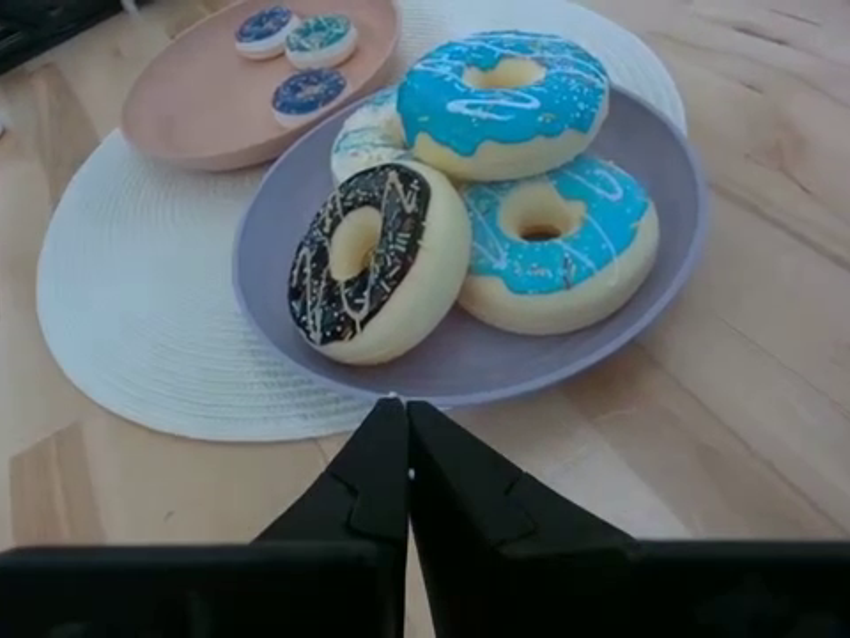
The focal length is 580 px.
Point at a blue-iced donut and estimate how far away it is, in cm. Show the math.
Position in the image: (507, 91)
Opposite edges: (399, 105), (606, 105)
Span in the image = 606 − 399 = 207 px
Physical span ≈ 7.7 cm
Distance from the camera = focal length × physical span / span in the image = 580 × 7.7 / 207 = 21.6 cm
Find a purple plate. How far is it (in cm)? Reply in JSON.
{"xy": [475, 364], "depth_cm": 21.8}
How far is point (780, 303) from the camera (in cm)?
20.5
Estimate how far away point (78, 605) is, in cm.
3.6
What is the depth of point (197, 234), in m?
0.320
